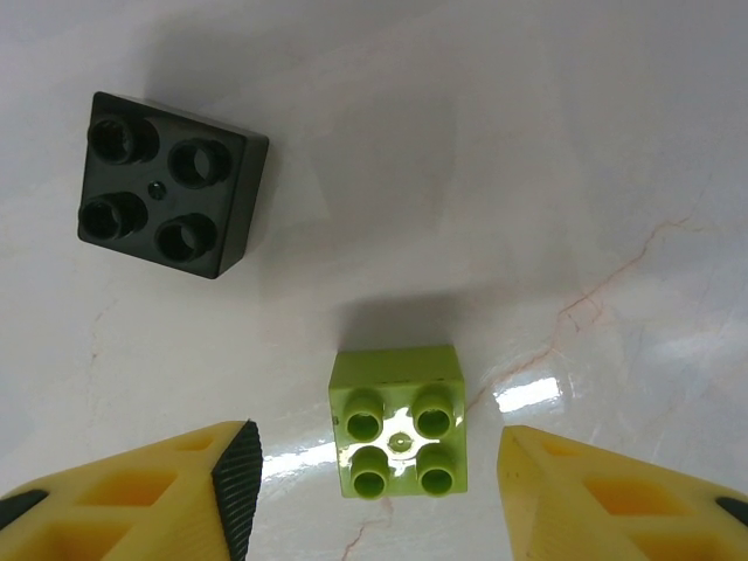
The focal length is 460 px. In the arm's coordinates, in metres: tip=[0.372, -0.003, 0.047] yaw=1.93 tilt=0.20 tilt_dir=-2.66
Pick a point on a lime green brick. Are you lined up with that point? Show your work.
Lime green brick: at (395, 397)
Spot straight below the gripper: (379, 416)
Error right in the image ~ 0.004 m
Error up in the image ~ 0.003 m
Image right, in the arm's axes = (cos(yaw), sin(yaw)) = (cos(1.93), sin(1.93)) = (-0.352, 0.936)
Image up, in the arm's axes = (-sin(yaw), cos(yaw)) = (-0.936, -0.352)
Move = error right * image right + error up * image up = 0.004 * (-0.352, 0.936) + 0.003 * (-0.936, -0.352) = (-0.004, 0.003) m
Goal = tip + move = (0.372, -0.003) + (-0.004, 0.003) = (0.368, 0.000) m
Distance to move = sqrt((-0.004)**2 + 0.003**2) = 0.005 m
Lined up (within 0.02 m)? 0.005 < 0.02, so yes
